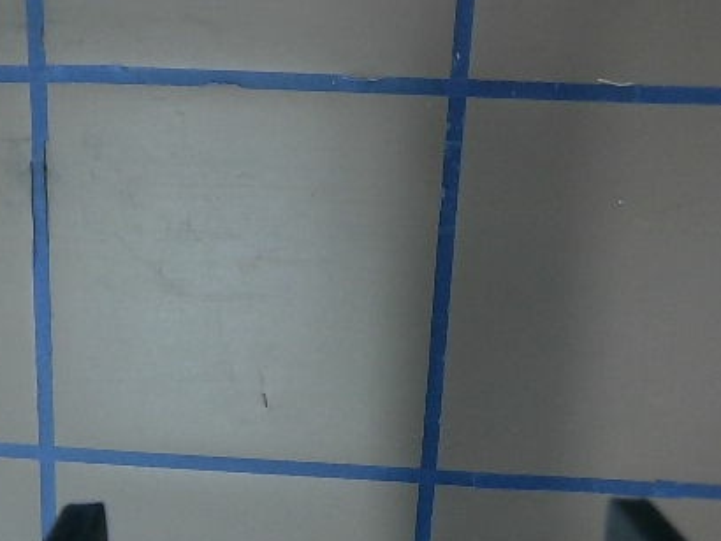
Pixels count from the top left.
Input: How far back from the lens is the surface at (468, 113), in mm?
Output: Approximately 462 millimeters.
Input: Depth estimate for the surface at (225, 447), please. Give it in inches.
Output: It's roughly 20.1 inches from the lens.
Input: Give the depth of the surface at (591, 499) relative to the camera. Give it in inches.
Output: Approximately 20.6 inches.
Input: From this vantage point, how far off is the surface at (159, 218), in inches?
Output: Depth: 18.6 inches.
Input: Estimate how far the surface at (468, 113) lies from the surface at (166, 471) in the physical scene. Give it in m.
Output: Looks like 0.288 meters.
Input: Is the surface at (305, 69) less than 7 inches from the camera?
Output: nope
